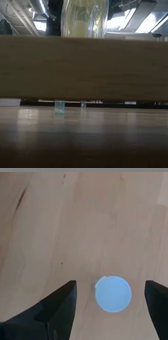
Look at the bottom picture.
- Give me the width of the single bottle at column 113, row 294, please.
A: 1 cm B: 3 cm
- B
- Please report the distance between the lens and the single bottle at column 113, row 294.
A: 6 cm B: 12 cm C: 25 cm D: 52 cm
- B
